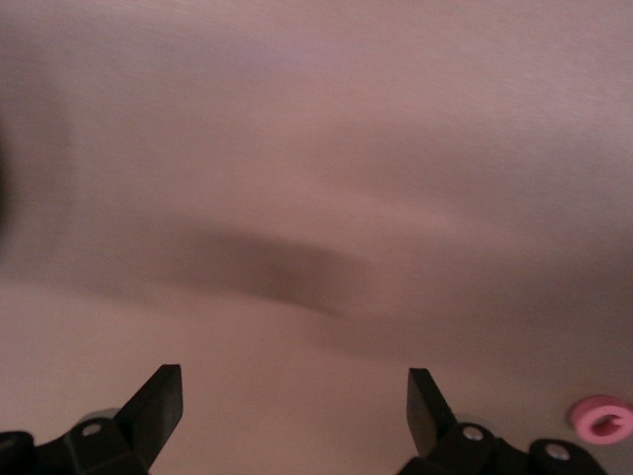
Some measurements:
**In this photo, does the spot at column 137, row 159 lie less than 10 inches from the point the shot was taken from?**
Yes

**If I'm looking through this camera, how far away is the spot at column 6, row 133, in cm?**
18.6 centimeters

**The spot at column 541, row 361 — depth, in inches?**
8.9 inches

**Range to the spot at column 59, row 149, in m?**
0.188 meters

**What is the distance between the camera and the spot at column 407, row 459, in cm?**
26.2 centimeters

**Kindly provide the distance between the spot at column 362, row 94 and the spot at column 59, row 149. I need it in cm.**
15.0 centimeters

